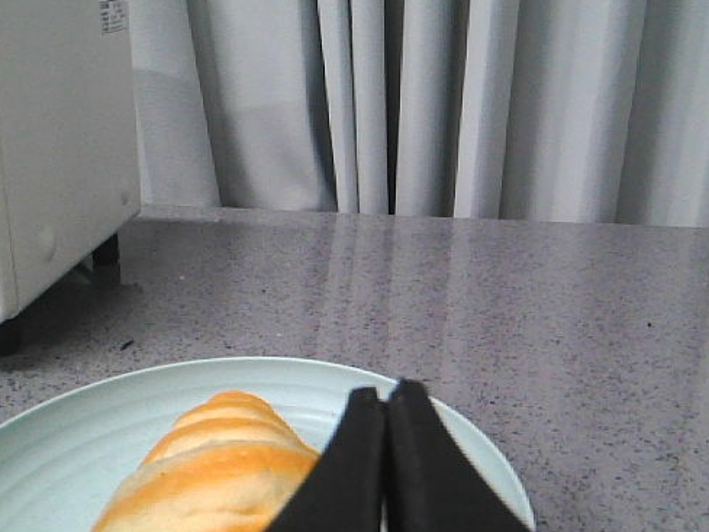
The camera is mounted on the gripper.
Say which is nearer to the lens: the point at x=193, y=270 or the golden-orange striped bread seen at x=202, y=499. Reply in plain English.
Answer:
Of the point at x=193, y=270 and the golden-orange striped bread seen at x=202, y=499, nearest the camera position is the golden-orange striped bread seen at x=202, y=499.
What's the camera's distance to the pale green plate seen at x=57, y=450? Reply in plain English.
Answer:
The photo places the pale green plate seen at x=57, y=450 at a depth of 11.3 inches.
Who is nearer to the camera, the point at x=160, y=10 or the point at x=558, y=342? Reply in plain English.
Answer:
Measured from the camera, the closer of the point at x=160, y=10 and the point at x=558, y=342 is the point at x=558, y=342.
